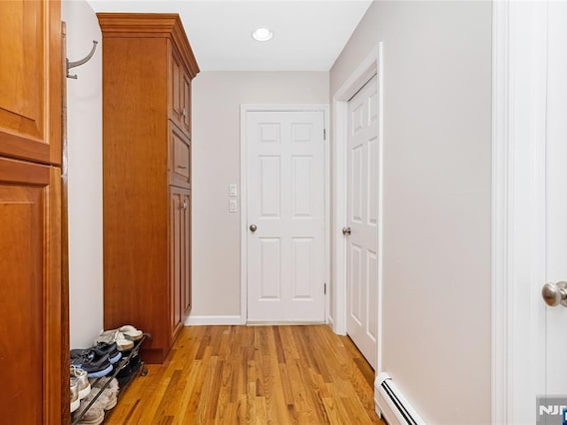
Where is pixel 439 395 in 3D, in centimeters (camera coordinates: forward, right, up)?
(130, 58, -68)

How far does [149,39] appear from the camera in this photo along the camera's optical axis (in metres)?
2.21

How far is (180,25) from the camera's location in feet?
7.40

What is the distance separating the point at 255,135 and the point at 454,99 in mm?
2134

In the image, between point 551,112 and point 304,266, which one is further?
point 304,266

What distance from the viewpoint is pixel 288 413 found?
1.76 m

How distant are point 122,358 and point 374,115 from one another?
210cm

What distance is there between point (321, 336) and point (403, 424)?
4.52ft

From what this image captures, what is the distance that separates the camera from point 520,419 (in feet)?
3.09

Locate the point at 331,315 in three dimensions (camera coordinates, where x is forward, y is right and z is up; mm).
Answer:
(3053, 426, -909)

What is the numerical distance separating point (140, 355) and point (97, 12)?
2.20 m

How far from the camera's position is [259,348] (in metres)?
2.58

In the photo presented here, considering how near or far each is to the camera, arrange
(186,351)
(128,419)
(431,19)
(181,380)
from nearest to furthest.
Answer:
(431,19)
(128,419)
(181,380)
(186,351)

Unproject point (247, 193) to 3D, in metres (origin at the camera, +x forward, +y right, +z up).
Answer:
(3.13, -0.33, 0.18)

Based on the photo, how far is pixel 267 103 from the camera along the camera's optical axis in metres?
3.12

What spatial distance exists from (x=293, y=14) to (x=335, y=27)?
0.33 m

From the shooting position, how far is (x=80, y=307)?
6.42 feet

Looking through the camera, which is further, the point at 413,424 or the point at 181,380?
the point at 181,380

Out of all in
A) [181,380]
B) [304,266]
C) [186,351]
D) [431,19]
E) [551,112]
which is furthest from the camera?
[304,266]

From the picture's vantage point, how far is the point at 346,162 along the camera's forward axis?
2.85m

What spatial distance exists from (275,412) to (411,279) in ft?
3.21

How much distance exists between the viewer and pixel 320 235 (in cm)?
318

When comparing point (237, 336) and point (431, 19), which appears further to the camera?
point (237, 336)
